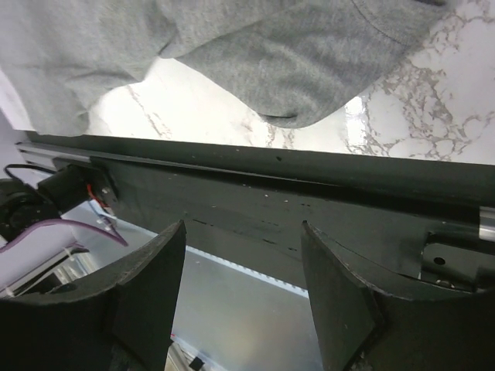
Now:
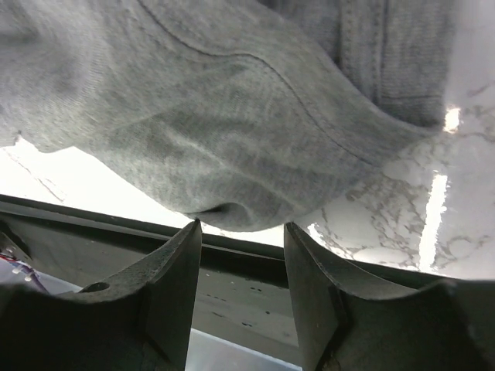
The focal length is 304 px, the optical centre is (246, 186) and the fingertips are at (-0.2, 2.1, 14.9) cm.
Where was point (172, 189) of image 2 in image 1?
[259, 91]
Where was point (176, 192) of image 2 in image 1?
[261, 94]
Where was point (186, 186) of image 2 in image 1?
[269, 88]
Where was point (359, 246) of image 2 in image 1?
[393, 141]
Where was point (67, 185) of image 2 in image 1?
[170, 118]
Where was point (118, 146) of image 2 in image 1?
[228, 56]
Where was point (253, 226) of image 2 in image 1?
[317, 114]
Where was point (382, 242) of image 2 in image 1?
[411, 133]
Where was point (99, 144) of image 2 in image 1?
[214, 57]
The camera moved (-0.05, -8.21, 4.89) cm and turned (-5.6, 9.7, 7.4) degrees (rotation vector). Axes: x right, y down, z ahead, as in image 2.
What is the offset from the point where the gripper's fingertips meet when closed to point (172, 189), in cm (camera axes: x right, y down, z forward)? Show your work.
Same point in image 1: (259, 91)
Lens distortion: small
Corrected for the turn = (259, 91) rotated by (5.6, -9.7, -7.4) degrees = (192, 58)
Shift in y = 58 − 189 = -131 px
Pixels from centre = 58 − 186 = -128 px
Depth = (focal length × move down − pixels from centre × move ahead) / shift = (304 × (-8.21) − (-128) × 4.89) / (-131) = (-2495.84 − (-625.92)) / (-131) = -1869.92 / (-131) = 14.3 cm
Right of the camera = (x − centre x) × depth / focal length = (172 − 246) × 14.3 / 304 = -3.5 cm
Down from the camera = (y − centre y) × depth / focal length = (189 − 186) × 14.3 / 304 = 0.1 cm
From the fingertips = (right, down, depth) − fingertips = (-3.5, 0.1, 14.3) − (-0.2, 2.1, 14.9) = (-3.3, -2.0, -0.6) cm
Between the fingers? maybe
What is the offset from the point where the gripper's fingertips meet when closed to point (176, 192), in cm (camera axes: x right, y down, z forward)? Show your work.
Same point in image 1: (261, 94)
Lens distortion: small
Corrected for the turn = (261, 94) rotated by (5.6, -9.7, -7.4) degrees = (194, 62)
Shift in y = 62 − 192 = -130 px
Pixels from centre = 62 − 186 = -124 px
Depth = (focal length × move down − pixels from centre × move ahead) / shift = (304 × (-8.21) − (-124) × 4.89) / (-130) = (-2495.84 − (-606.36)) / (-130) = -1889.48 / (-130) = 14.5 cm
Right of the camera = (x − centre x) × depth / focal length = (176 − 246) × 14.5 / 304 = -3.3 cm
Down from the camera = (y − centre y) × depth / focal length = (192 − 186) × 14.5 / 304 = 0.3 cm
From the fingertips = (right, down, depth) − fingertips = (-3.3, 0.3, 14.5) − (-0.2, 2.1, 14.9) = (-3.1, -1.8, -0.4) cm
Between the fingers? maybe
